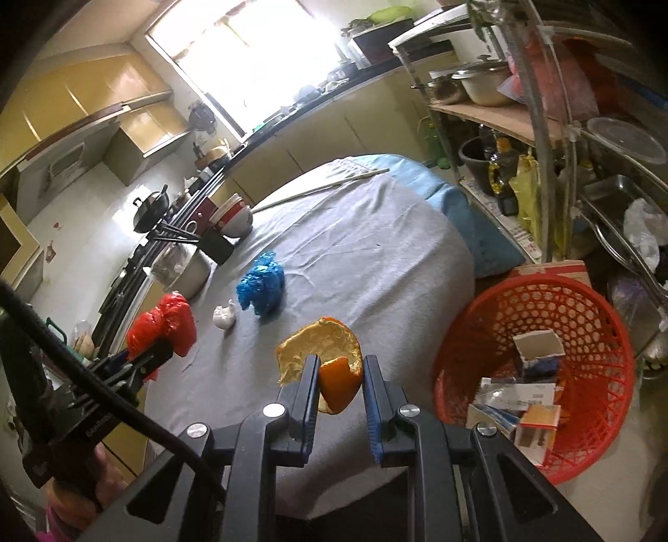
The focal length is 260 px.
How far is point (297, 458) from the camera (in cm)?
6.5
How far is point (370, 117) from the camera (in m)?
1.28
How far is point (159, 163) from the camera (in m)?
1.57
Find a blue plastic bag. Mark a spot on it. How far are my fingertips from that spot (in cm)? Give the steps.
Where the fingertips would meet: at (340, 364), depth ≈ 12.9 cm
Blue plastic bag: at (261, 287), depth ≈ 36.7 cm
Forward = object depth - fingertip depth = 36.7 - 12.9 = 23.8 cm
Right of the fingertips ≈ -11.4 cm
Down from the fingertips ≈ -4.7 cm
Total distance = √(forward² + right² + down²) = √(23.8² + (-11.4)² + (-4.7)²) = 26.8 cm
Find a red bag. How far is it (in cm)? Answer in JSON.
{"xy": [179, 322], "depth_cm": 18.6}
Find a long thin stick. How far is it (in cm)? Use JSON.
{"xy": [330, 185], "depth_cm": 57.9}
